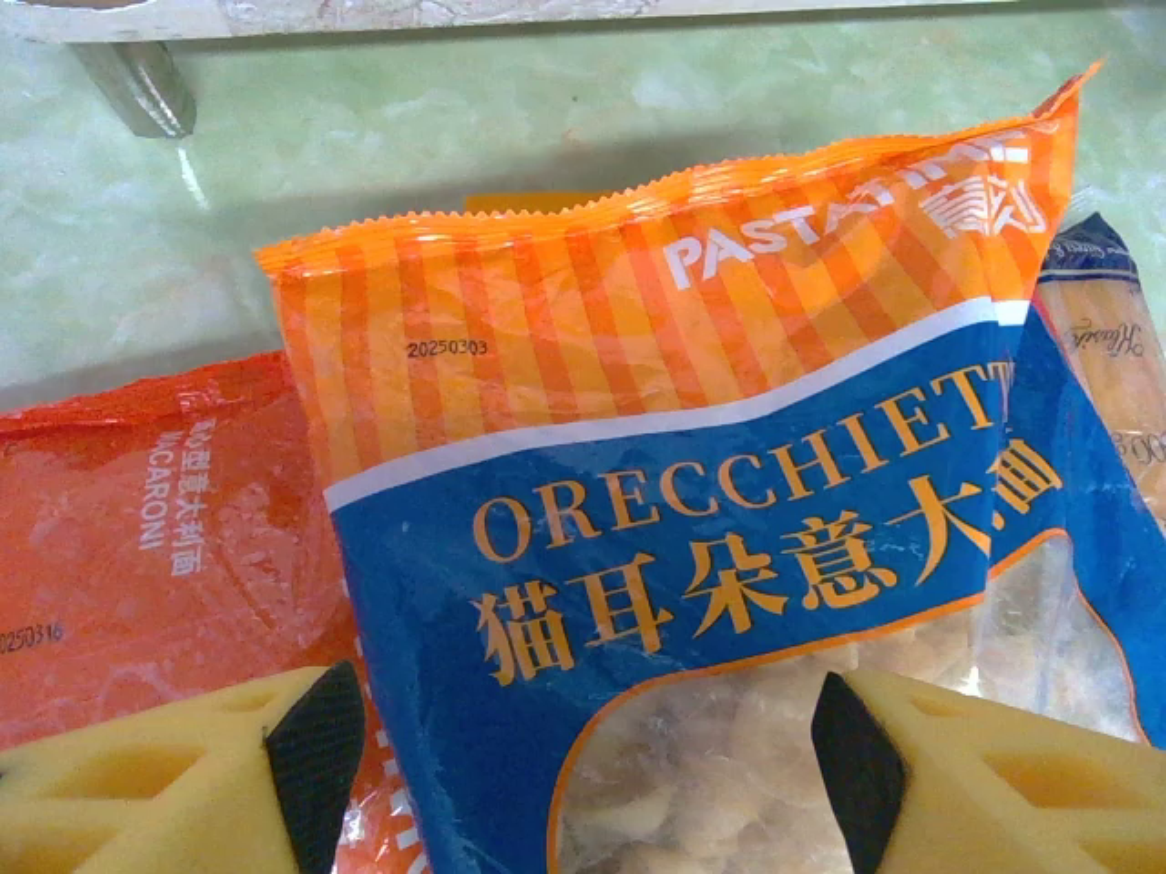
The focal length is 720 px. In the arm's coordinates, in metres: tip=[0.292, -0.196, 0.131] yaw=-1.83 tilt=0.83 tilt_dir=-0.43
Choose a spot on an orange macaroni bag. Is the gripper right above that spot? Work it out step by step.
Orange macaroni bag: at (172, 559)
Spot straight below the gripper: (563, 660)
Offset right in the picture ≈ -0.079 m
Offset up in the picture ≈ 0.019 m
Picture right, in the arm's axes = (cos(yaw), sin(yaw)) = (cos(-1.83), sin(-1.83)) = (-0.256, -0.967)
Picture up, in the arm's axes = (-sin(yaw), cos(yaw)) = (0.967, -0.256)
Move = offset right * picture right + offset up * picture up = -0.079 * (-0.256, -0.967) + 0.019 * (0.967, -0.256) = (0.039, 0.072) m
Goal = tip + move = (0.292, -0.196) + (0.039, 0.072) = (0.331, -0.124) m
Distance to move = sqrt(0.039^2 + 0.072^2) = 0.082 m
Lined up (within 0.02 m)? 0.082 >= 0.02, so no
